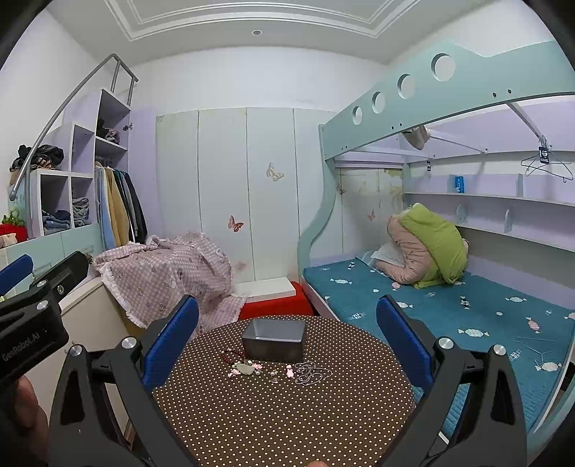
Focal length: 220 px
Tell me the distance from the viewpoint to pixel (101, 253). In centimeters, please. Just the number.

96.1

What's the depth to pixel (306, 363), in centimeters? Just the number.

45.4

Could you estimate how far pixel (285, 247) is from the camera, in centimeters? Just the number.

185.1

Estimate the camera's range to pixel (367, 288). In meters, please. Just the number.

1.402

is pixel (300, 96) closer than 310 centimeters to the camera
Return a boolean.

true

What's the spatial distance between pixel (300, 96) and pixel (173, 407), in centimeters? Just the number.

212.3

